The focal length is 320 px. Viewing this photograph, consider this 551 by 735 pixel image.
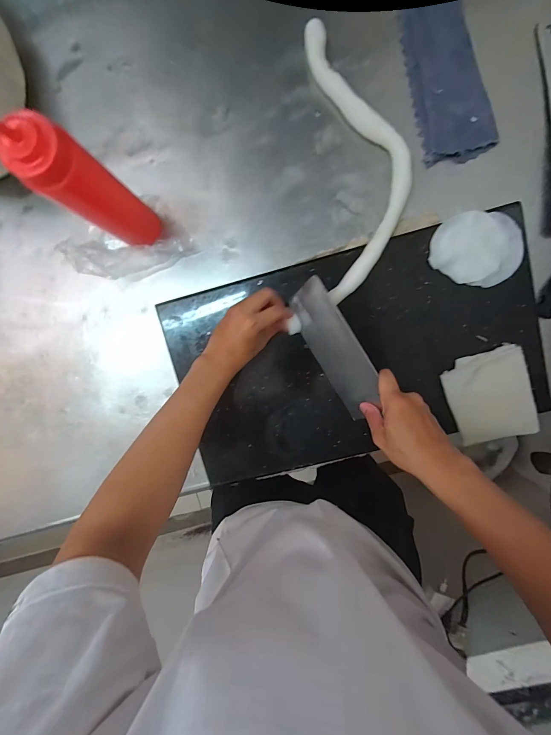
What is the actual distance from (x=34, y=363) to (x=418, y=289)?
0.636 metres

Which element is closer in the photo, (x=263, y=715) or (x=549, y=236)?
(x=263, y=715)

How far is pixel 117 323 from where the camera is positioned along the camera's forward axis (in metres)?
0.529

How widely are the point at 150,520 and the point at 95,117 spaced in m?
0.588

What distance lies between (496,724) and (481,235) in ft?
1.662

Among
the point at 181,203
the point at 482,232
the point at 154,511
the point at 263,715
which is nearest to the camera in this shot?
the point at 263,715

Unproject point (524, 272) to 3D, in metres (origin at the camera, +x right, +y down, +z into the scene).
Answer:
(0.367, -0.141, 0.470)

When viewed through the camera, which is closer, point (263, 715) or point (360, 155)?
point (263, 715)

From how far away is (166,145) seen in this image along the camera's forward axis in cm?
50.4

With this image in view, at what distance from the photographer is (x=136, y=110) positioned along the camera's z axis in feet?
1.624

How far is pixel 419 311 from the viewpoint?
0.482 metres

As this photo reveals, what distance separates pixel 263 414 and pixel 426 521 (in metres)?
0.484

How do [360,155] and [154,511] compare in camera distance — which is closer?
[154,511]

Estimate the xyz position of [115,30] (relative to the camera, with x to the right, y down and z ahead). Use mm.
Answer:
(-247, -519, 491)

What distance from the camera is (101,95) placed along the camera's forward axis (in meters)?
0.494

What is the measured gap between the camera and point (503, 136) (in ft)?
1.568

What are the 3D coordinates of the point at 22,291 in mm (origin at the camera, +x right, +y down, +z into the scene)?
(-422, -126, 532)

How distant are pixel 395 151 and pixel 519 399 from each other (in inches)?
16.06

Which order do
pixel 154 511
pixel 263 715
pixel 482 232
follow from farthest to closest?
1. pixel 482 232
2. pixel 154 511
3. pixel 263 715

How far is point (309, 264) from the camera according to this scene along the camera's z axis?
19.01 inches

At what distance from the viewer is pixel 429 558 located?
686 mm

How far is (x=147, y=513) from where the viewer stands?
327 millimetres

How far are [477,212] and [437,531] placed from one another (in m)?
0.630
